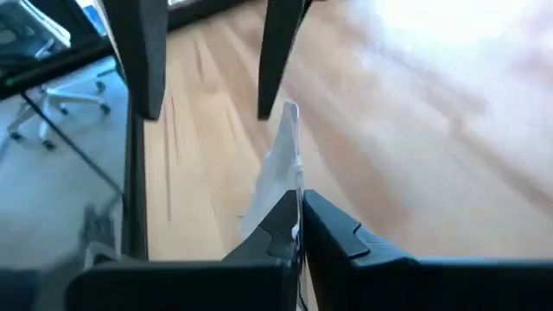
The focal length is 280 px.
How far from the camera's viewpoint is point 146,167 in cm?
25.2

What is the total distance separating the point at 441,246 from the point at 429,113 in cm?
11.0

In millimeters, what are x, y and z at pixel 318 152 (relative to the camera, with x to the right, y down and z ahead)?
(32, -3, 218)

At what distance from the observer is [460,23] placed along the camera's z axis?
0.954 feet

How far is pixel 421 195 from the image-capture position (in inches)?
6.87

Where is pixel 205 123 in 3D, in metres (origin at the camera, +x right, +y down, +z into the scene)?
(-0.070, -0.032, 0.275)

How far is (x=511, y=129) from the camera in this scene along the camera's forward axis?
192mm

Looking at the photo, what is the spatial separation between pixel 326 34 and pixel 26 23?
105.66 inches

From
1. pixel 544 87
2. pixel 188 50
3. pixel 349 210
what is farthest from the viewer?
pixel 188 50

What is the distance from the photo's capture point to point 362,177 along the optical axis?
19.3 centimetres

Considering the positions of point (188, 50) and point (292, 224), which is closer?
point (292, 224)

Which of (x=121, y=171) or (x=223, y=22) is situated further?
(x=223, y=22)

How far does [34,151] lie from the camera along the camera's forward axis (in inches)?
69.03

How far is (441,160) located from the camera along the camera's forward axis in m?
0.188

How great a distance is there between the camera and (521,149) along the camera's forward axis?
179 mm

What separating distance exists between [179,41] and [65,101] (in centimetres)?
219.5

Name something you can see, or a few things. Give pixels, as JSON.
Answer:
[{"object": "scrap", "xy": [284, 168]}]

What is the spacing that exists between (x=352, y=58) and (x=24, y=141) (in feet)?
7.786
